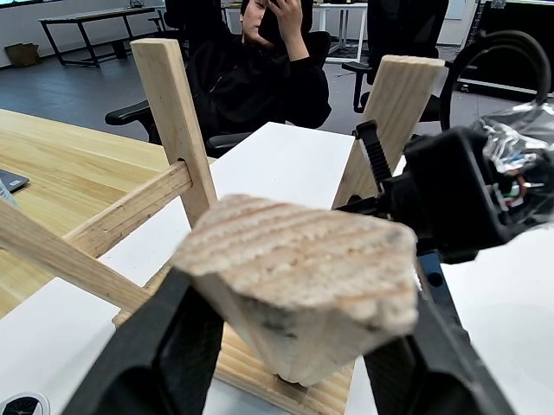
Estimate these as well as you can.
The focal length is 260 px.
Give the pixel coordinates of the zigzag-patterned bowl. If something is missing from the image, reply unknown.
unknown
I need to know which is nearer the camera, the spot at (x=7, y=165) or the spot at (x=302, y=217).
The spot at (x=302, y=217), I think.
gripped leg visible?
yes
